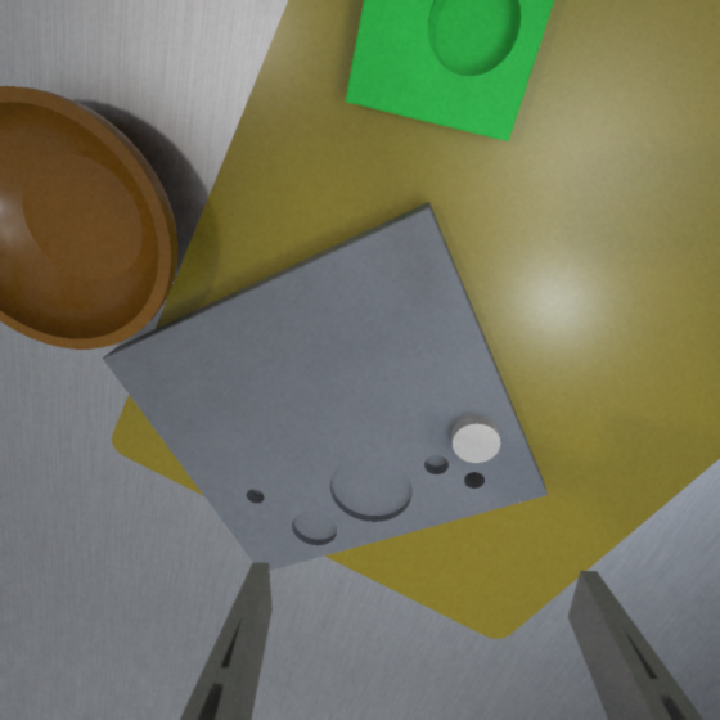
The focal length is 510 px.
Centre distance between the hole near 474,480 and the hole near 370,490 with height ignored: 0.050 metres
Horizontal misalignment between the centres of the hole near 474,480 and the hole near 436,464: 0.020 metres
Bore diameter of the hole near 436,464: 0.011 metres
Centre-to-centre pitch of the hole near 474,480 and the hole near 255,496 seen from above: 0.110 metres
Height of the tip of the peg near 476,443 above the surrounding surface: 0.007 metres
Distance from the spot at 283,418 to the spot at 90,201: 0.123 metres
